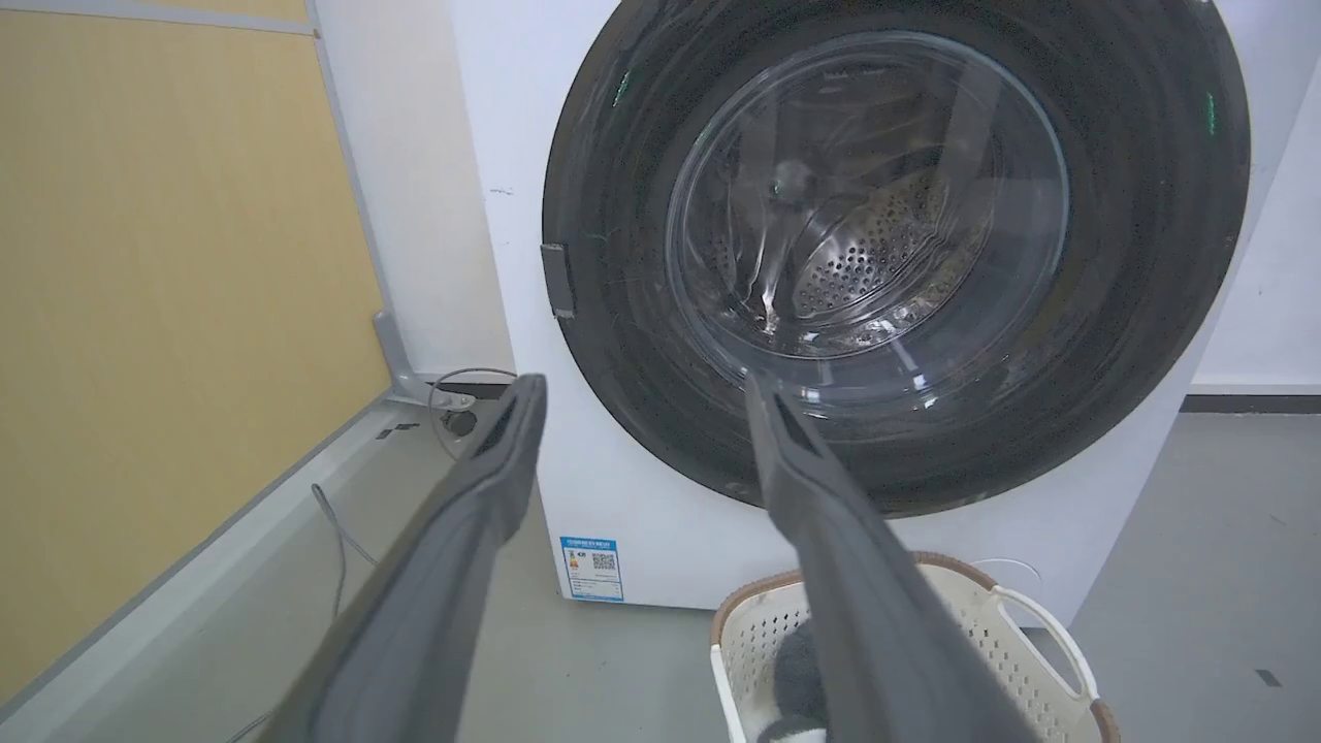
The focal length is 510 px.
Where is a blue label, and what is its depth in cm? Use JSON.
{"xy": [591, 564], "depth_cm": 61.9}
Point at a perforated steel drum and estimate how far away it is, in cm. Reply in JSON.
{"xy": [867, 259], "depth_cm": 45.9}
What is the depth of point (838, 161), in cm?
41.4
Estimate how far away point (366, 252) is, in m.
1.028
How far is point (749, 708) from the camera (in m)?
0.511
